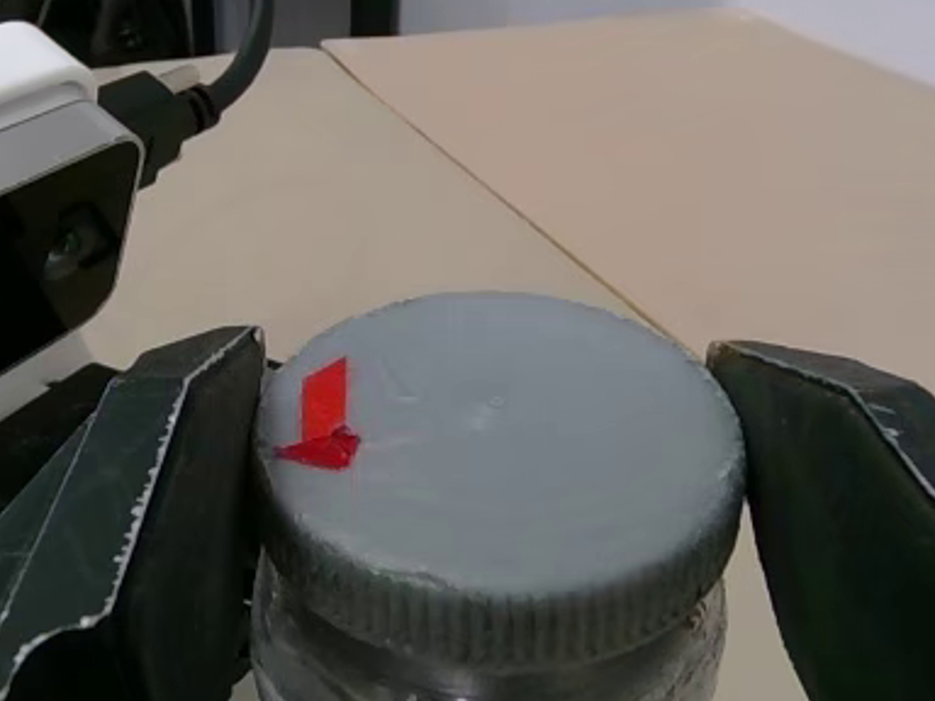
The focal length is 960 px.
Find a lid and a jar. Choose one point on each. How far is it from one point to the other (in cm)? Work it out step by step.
Lid: at (534, 505), depth ≈ 8.2 cm
Jar: at (490, 602), depth ≈ 7.4 cm
Gap in the image plane ≈ 0.7 cm
Depth gap = 8.2 − 7.4 = 0.8 cm
Total distance = √(gap in the image plane² + depth gap²) = √(0.7² + 0.8²) = 1.1 cm
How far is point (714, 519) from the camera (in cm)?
8.1
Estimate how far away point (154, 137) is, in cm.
16.7
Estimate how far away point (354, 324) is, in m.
0.10
